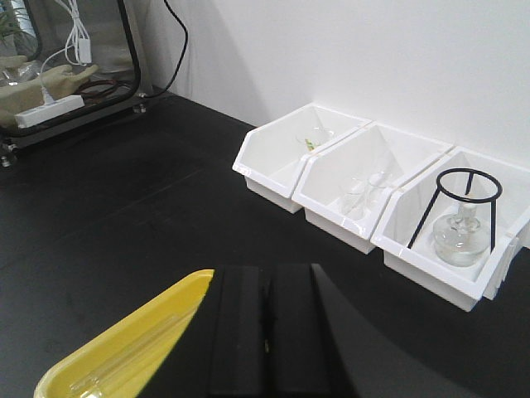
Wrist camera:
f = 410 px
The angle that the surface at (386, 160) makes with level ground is 78°.
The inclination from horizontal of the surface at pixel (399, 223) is 81°.
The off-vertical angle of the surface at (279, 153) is 7°.
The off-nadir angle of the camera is 55°.
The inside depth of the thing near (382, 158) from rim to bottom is 10.4 cm.
